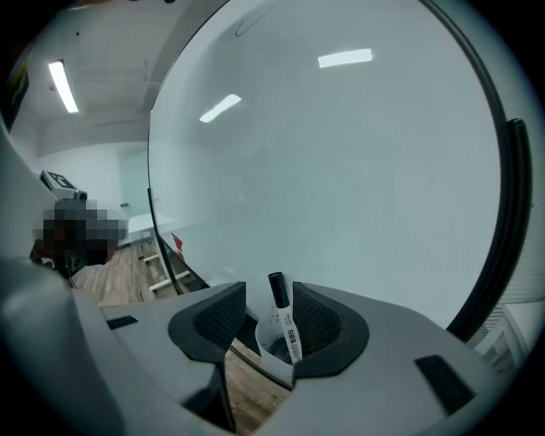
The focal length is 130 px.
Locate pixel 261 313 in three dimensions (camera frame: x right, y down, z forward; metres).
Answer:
(-0.018, 0.162, 0.186)

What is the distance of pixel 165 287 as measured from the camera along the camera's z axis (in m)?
1.298

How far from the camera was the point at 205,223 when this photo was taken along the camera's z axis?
22.6 centimetres

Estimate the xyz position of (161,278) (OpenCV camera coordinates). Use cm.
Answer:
(-161.3, 89.5, 141.5)

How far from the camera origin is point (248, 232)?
161 mm

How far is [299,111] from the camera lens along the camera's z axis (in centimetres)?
9.4

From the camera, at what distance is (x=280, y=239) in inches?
5.26

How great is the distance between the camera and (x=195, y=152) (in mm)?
207

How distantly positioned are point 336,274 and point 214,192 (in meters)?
0.195

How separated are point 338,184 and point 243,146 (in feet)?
0.368

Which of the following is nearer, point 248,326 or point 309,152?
point 309,152

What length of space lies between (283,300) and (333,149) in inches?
6.20

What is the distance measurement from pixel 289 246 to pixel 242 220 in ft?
0.230

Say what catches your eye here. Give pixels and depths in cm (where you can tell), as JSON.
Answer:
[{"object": "marker", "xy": [284, 318], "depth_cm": 13.0}, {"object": "small white cup", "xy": [265, 342]}]

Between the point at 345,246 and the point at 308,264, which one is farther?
the point at 308,264

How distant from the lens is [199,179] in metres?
0.210

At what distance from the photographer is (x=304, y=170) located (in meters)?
0.105

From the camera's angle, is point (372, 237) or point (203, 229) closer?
point (372, 237)
